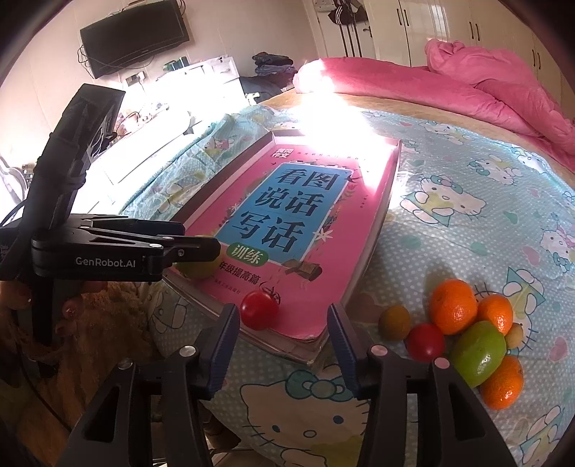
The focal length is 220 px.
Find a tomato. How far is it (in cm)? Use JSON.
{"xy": [258, 308], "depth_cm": 15.2}
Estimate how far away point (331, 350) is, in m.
0.149
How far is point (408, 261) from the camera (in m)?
0.176
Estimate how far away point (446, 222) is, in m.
0.190
